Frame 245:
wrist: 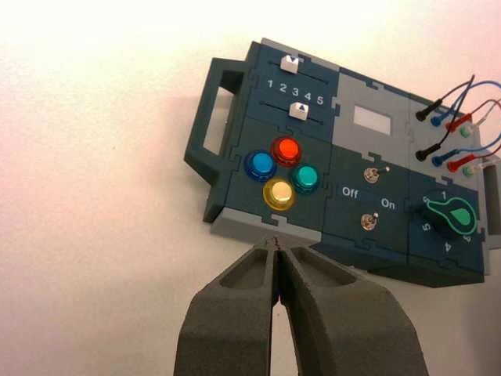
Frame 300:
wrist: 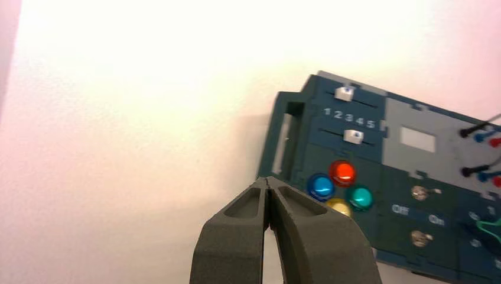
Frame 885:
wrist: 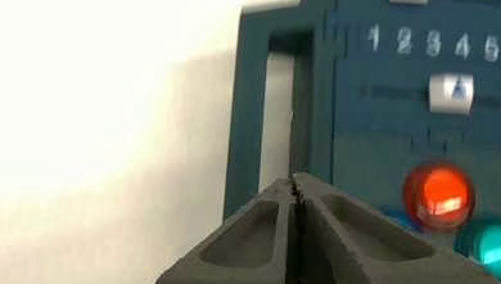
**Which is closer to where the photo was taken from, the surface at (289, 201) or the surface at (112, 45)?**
The surface at (289, 201)

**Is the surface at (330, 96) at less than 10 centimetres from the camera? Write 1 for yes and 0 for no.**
0

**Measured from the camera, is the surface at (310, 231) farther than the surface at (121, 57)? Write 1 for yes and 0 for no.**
0

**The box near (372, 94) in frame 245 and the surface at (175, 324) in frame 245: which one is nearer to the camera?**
The surface at (175, 324) in frame 245

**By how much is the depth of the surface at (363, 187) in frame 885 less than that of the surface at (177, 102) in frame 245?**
16.9 centimetres

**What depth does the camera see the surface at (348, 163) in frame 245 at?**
36.2 centimetres

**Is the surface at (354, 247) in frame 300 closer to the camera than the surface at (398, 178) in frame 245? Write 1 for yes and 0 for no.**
1

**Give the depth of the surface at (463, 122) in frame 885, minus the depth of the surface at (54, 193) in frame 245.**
-8.4 centimetres

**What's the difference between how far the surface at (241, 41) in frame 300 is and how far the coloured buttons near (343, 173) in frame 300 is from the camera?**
15.8 centimetres

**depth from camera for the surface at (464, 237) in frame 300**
29.7 centimetres

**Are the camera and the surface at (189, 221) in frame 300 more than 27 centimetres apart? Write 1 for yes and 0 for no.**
1

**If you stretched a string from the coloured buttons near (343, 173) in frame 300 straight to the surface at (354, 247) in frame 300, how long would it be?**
23.4 centimetres

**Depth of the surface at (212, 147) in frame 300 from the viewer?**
37.9 centimetres

